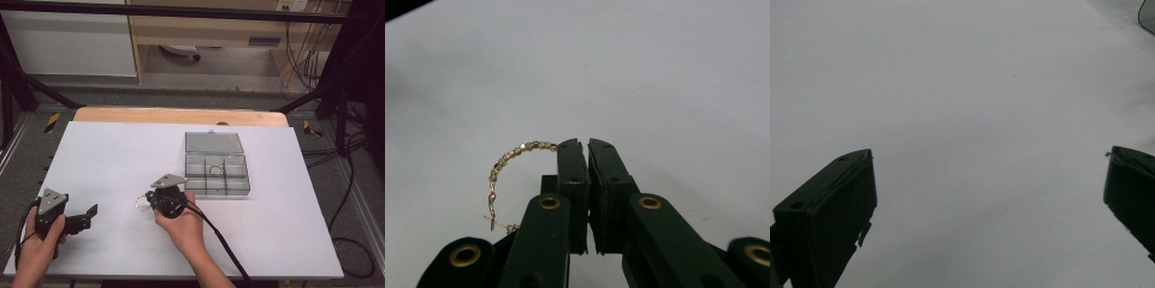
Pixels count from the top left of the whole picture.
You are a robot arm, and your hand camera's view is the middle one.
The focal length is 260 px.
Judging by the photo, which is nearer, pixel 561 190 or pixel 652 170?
pixel 561 190

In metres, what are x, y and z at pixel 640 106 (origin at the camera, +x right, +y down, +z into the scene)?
(0.044, -0.027, 0.187)

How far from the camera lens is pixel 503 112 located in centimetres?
19.3

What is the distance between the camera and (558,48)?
0.772ft

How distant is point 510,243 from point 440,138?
147 millimetres

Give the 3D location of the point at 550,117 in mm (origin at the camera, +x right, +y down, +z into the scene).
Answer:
(-20, -19, 187)

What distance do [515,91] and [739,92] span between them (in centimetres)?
16.2

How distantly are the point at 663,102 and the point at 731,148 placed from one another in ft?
0.170

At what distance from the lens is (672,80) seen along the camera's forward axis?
7.86 inches

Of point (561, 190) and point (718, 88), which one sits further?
point (718, 88)

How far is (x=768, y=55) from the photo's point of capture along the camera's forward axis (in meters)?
0.209

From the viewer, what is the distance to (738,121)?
0.174 metres

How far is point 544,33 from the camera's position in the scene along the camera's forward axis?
25.2 cm

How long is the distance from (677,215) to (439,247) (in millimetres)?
127

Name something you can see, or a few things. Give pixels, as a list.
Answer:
- gold beaded bracelet [502, 161]

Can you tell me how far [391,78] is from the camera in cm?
22.8

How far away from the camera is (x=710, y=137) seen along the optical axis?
0.168 meters

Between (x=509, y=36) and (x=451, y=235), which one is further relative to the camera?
(x=509, y=36)
